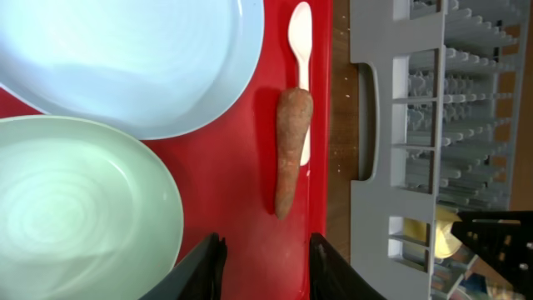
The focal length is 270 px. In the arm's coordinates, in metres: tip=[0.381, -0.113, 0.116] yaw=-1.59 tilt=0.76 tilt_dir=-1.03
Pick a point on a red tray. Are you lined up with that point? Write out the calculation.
Red tray: pixel (219, 159)
Spot straight below the gripper: (176, 197)
Offset right in the picture ≈ 0.055 m
Offset up in the picture ≈ 0.016 m
Picture right, in the arm's axes = (cos(yaw), sin(yaw)) = (cos(-1.59), sin(-1.59)) = (-0.019, -1.000)
Picture up, in the arm's axes = (-sin(yaw), cos(yaw)) = (1.000, -0.019)
Move = offset right * picture right + offset up * picture up = 0.055 * (-0.019, -1.000) + 0.016 * (1.000, -0.019) = (0.015, -0.055) m
New position = tip + move = (0.381, -0.113) + (0.015, -0.055) = (0.396, -0.168) m
Distance to move = sqrt(0.015^2 + (-0.055)^2) = 0.057 m
Lined up (within 0.02 m)? 0.057 >= 0.02, so no
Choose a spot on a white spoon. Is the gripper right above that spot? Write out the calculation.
White spoon: pixel (301, 25)
Spot straight below the gripper: (176, 197)
Offset right in the picture ≈ 0.137 m
Offset up in the picture ≈ 0.143 m
Picture right, in the arm's axes = (cos(yaw), sin(yaw)) = (cos(-1.59), sin(-1.59)) = (-0.019, -1.000)
Picture up, in the arm's axes = (-sin(yaw), cos(yaw)) = (1.000, -0.019)
Move = offset right * picture right + offset up * picture up = 0.137 * (-0.019, -1.000) + 0.143 * (1.000, -0.019) = (0.140, -0.140) m
New position = tip + move = (0.381, -0.113) + (0.140, -0.140) = (0.521, -0.253) m
Distance to move = sqrt(0.140^2 + (-0.140)^2) = 0.198 m
Lined up (within 0.02 m)? 0.198 >= 0.02, so no
